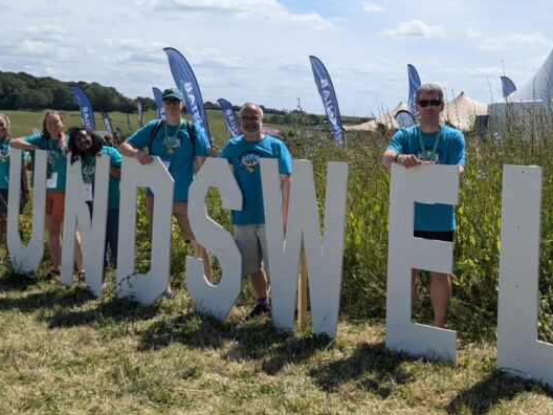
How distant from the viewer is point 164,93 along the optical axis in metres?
6.00

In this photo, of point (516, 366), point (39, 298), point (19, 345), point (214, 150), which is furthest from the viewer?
point (214, 150)

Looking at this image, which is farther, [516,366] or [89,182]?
[89,182]

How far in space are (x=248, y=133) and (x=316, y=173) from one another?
295cm

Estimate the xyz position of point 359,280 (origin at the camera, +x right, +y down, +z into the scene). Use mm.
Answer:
(644, 558, 5635)

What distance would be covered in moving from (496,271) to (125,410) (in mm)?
2614

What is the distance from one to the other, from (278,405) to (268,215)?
5.47 ft

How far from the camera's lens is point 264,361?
4447 millimetres

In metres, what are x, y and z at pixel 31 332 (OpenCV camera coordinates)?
(-1.68, 0.86, 5.16)

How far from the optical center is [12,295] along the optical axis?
6279 mm

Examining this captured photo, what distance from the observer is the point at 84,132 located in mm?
6480

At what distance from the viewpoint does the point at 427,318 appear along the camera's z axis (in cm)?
509

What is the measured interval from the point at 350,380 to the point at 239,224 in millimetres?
1716

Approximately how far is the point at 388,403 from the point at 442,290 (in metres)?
1.02

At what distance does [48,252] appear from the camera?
7943mm

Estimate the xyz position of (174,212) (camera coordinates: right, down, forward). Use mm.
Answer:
(-910, 39, 6627)

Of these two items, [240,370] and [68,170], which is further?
[68,170]

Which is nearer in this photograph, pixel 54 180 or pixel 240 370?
pixel 240 370

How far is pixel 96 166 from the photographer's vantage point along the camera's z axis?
247 inches

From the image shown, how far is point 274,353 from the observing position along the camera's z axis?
457cm

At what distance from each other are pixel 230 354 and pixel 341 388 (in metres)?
0.87

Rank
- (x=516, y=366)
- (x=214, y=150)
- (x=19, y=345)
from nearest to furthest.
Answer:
(x=516, y=366)
(x=19, y=345)
(x=214, y=150)

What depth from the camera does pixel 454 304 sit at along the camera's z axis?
16.5ft
